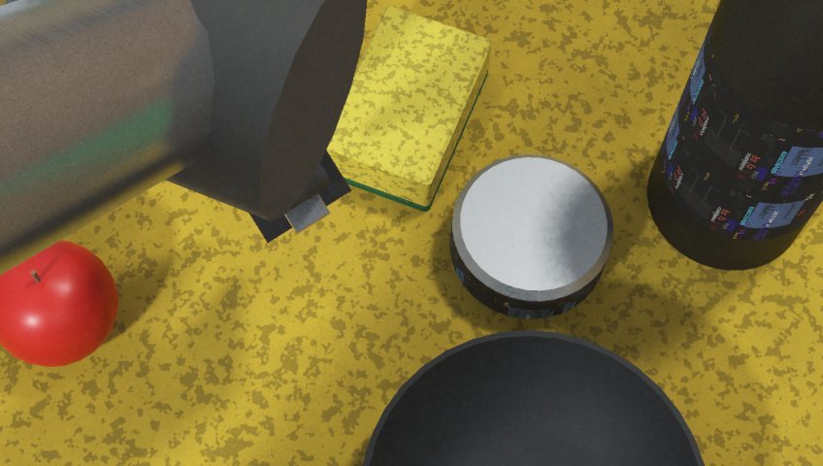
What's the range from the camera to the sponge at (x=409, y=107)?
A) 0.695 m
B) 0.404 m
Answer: A
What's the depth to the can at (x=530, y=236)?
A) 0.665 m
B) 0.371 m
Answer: A
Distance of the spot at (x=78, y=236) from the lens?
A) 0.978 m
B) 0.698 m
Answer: B
